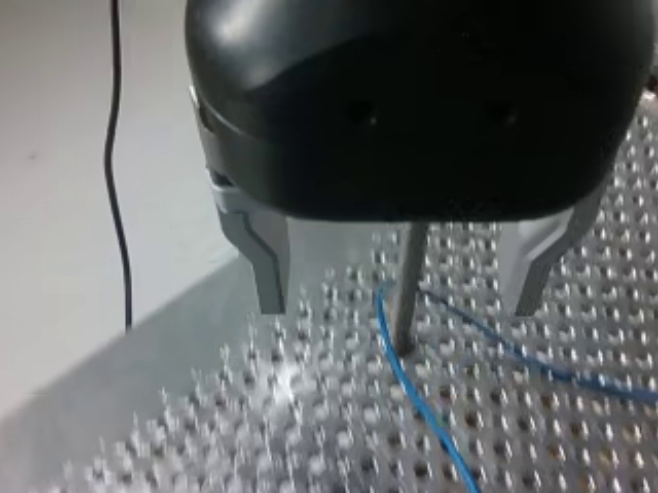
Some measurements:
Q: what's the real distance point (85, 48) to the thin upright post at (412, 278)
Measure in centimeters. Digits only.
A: 37.2
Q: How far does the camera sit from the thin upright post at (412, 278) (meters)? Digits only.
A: 0.299
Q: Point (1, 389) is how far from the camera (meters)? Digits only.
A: 0.367
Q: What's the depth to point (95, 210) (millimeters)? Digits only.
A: 434
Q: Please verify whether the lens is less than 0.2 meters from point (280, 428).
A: nope
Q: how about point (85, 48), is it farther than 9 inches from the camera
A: yep
